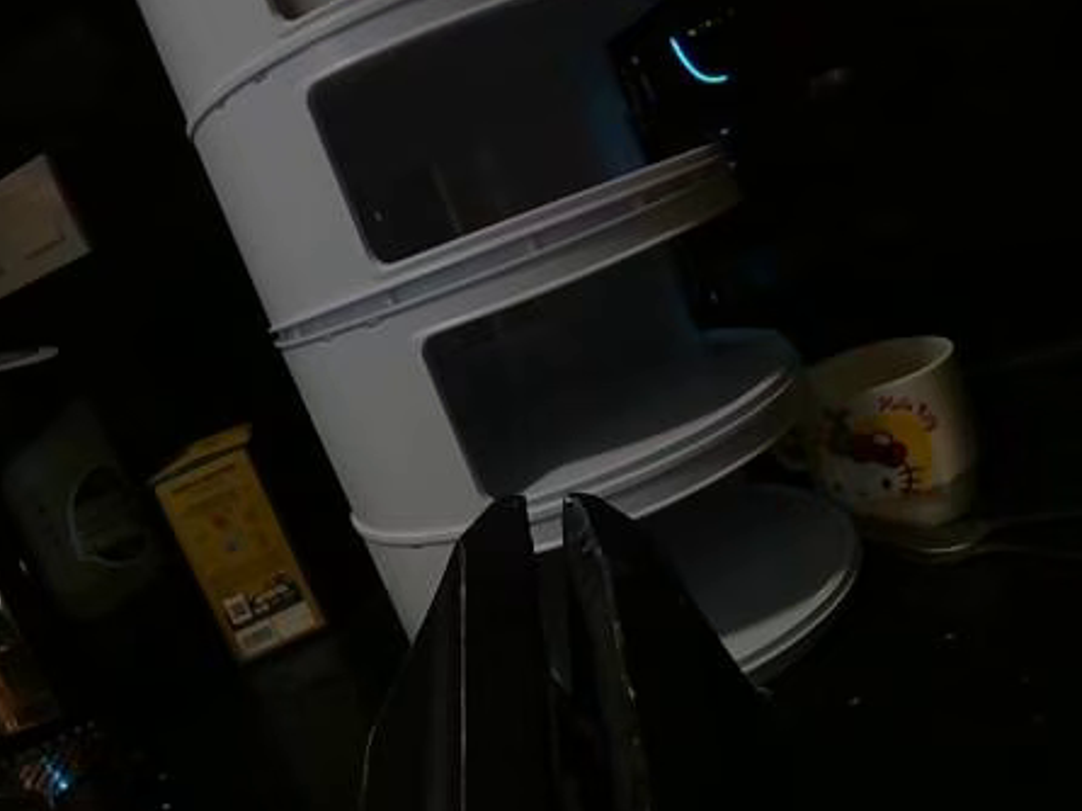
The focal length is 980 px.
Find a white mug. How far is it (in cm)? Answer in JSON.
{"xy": [889, 430], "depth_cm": 48.3}
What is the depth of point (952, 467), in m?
0.485
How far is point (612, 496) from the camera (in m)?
0.404
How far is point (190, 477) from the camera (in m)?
0.659
